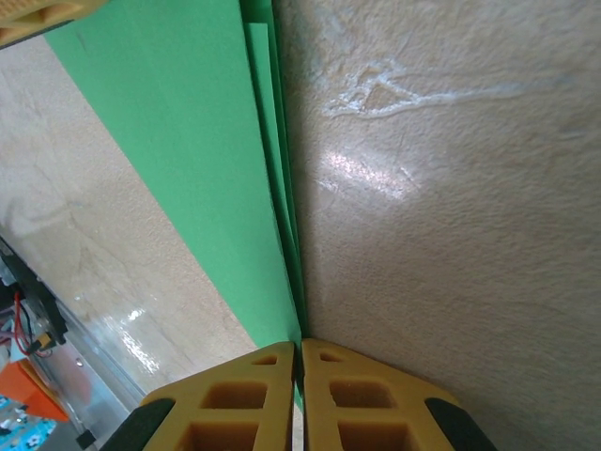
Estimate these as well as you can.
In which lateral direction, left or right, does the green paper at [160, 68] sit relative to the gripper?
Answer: Left for the green paper at [160, 68].
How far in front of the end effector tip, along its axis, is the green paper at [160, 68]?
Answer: The green paper at [160, 68] is 16mm ahead.
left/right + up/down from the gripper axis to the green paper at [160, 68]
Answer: Move the gripper 30mm left and 67mm up.
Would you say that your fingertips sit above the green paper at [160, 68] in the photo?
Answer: No.
